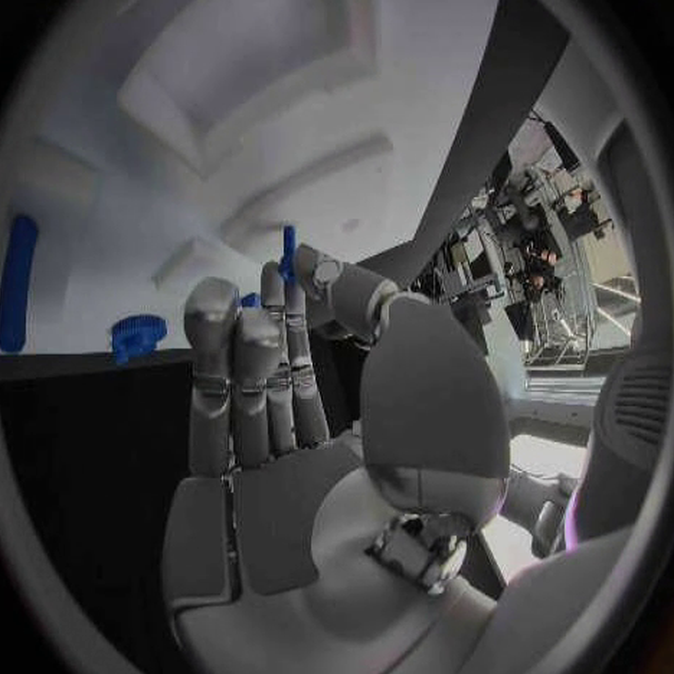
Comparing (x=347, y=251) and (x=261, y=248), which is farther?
(x=347, y=251)

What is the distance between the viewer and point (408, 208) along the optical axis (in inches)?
6.27

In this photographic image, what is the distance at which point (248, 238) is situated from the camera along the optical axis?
4.49 inches

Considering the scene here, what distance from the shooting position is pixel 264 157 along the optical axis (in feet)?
0.231

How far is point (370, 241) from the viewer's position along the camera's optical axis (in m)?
0.199

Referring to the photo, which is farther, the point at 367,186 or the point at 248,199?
the point at 367,186

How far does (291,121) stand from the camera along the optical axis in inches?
2.34

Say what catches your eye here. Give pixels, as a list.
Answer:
- gear (138,336)
- small blue peg (288,254)

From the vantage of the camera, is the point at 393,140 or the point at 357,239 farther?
the point at 357,239

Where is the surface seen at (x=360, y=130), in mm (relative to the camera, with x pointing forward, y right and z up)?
(74, 13, 82)

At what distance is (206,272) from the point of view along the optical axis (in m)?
0.129

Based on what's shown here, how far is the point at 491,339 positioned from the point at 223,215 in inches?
148.60

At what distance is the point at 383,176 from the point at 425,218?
0.111 meters

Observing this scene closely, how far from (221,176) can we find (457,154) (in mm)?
156

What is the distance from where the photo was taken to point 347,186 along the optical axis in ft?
0.344

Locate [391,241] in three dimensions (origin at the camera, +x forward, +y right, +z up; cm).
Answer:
(22.0, 6.7, 9.4)

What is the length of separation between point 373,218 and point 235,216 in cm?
11.3

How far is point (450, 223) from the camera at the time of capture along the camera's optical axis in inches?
8.78
